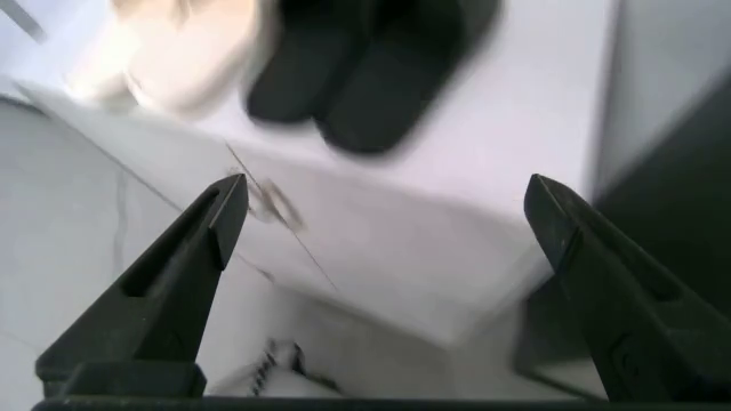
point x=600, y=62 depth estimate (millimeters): 352
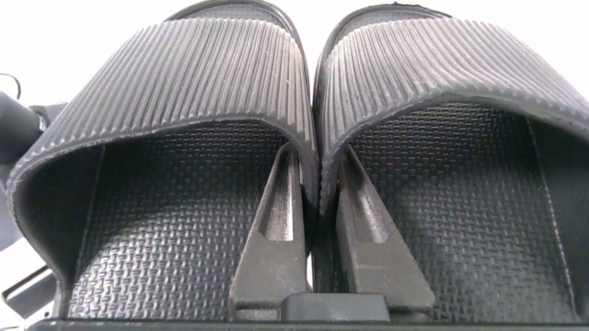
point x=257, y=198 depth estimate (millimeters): 114
